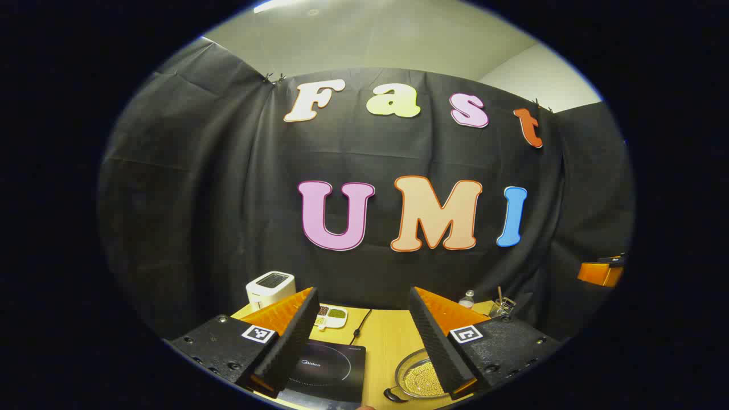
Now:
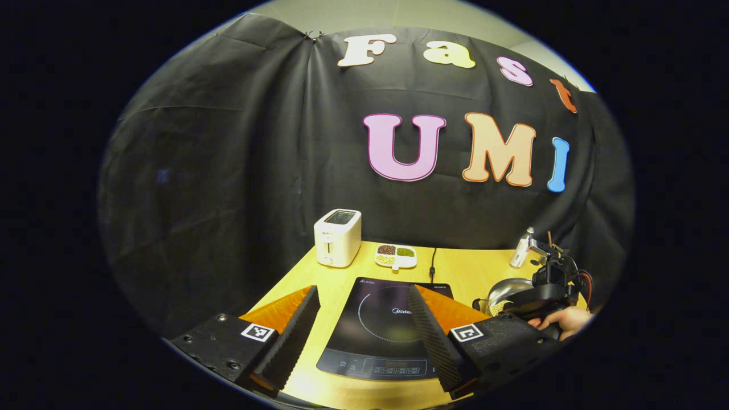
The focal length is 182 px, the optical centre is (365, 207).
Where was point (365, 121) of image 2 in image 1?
[300, 187]
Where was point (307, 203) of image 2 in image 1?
[249, 262]
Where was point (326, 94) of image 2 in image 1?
[270, 154]
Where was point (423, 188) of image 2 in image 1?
[354, 256]
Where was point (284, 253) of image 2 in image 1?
[230, 303]
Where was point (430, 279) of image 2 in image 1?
[352, 340]
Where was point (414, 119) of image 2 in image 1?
[344, 188]
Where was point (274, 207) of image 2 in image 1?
[220, 262]
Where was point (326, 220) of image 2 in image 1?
[258, 281]
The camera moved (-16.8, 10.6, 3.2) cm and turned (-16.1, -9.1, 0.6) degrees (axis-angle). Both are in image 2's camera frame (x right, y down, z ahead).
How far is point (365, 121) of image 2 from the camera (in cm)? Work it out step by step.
In image 1: (300, 187)
Lens distortion: too large to triangulate
Depth ≈ 69.3 cm
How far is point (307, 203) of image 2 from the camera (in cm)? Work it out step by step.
In image 1: (249, 262)
Lens distortion: too large to triangulate
Depth ≈ 86.9 cm
